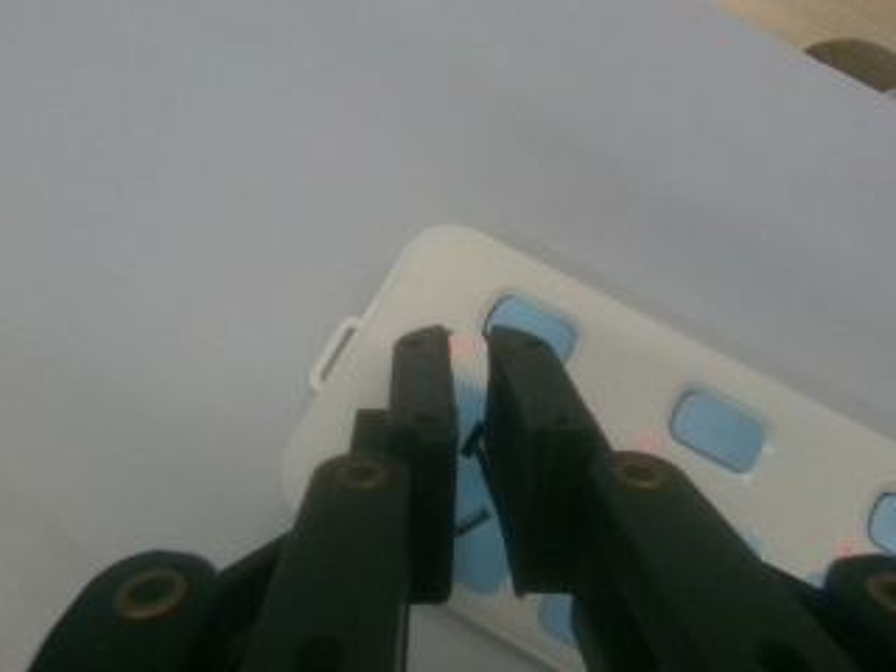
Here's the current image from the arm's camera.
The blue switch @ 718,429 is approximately 12 mm in width.
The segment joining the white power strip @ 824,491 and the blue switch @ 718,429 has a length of 23 mm.
